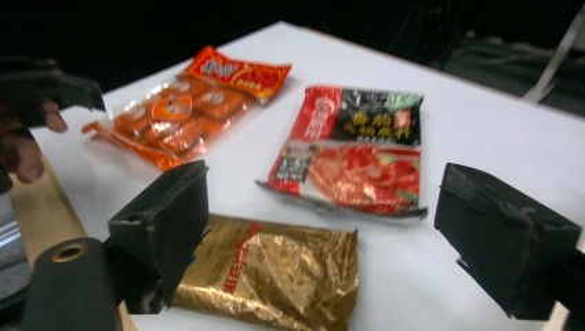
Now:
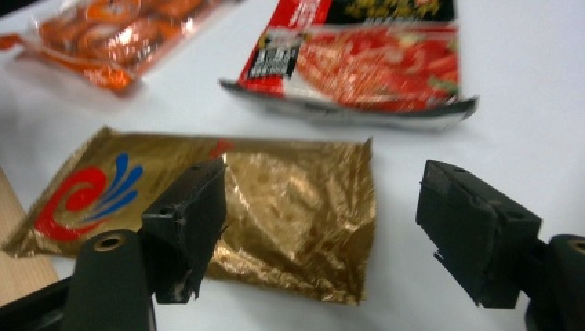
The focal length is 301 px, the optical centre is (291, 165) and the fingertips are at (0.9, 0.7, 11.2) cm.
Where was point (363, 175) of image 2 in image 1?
[351, 255]
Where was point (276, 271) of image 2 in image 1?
[291, 319]
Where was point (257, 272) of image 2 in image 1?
[278, 319]
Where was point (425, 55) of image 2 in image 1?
[396, 172]
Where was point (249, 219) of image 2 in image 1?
[273, 282]
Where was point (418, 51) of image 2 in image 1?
[392, 169]
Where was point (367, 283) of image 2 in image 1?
out of view
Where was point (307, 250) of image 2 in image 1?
[311, 306]
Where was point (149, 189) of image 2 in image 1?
[204, 256]
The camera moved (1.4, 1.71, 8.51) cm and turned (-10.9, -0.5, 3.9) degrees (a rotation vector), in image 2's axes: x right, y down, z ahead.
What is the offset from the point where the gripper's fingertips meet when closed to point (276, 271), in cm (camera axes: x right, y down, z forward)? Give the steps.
Match in image 1: (291, 319)
Lens distortion: small
Corrected for the turn = (291, 319) rotated by (10.9, 0.5, -3.9) degrees = (301, 252)
Shift in x = 301 − 276 = 25 px
Pixels from centre = 301 − 291 = 10 px
Depth = (focal length × move right − pixels from centre × move ahead) / shift = (301 × 1.4 − 10 × 8.51) / 25 = (421.4 − 85.1) / 25 = 336.3 / 25 = 13.5 cm
Right of the camera = (x − centre x) × depth / focal length = (276 − 291) × 13.5 / 301 = -0.7 cm
Down from the camera = (y − centre y) × depth / focal length = (271 − 165) × 13.5 / 301 = 4.8 cm
From the fingertips = (right, down, depth) − fingertips = (-0.7, 4.8, 13.5) − (0.9, 0.7, 11.2) = (-1.6, 4.1, 2.3) cm
Between the fingers? no
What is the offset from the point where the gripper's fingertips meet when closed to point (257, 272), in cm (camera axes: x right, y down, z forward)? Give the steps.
Match in image 1: (278, 319)
Lens distortion: small
Corrected for the turn = (278, 319) rotated by (10.9, 0.5, -3.9) degrees = (289, 253)
Shift in x = 289 − 257 = 32 px
Pixels from centre = 289 − 291 = -2 px
Depth = (focal length × move right − pixels from centre × move ahead) / shift = (301 × 1.4 − (-2) × 8.51) / 32 = (421.4 − (-17.02)) / 32 = 438.42 / 32 = 13.7 cm
Right of the camera = (x − centre x) × depth / focal length = (257 − 291) × 13.7 / 301 = -1.5 cm
Down from the camera = (y − centre y) × depth / focal length = (272 − 165) × 13.7 / 301 = 4.9 cm
From the fingertips = (right, down, depth) − fingertips = (-1.5, 4.9, 13.7) − (0.9, 0.7, 11.2) = (-2.4, 4.2, 2.5) cm
Between the fingers? no
